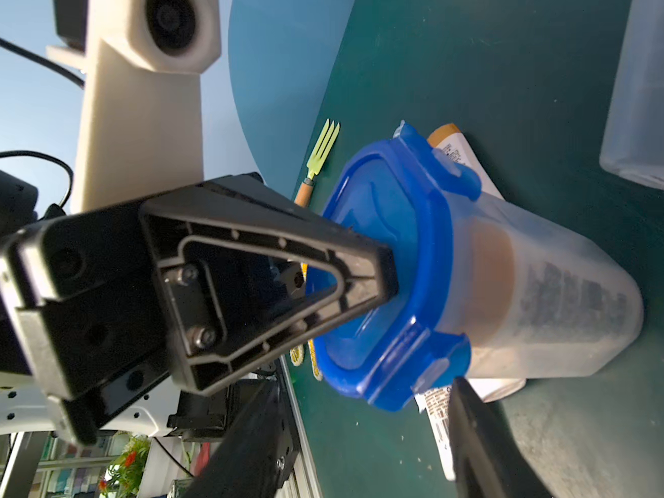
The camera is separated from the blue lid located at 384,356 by 99 mm.
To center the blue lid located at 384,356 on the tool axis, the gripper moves 7 mm to the right and 8 mm up.
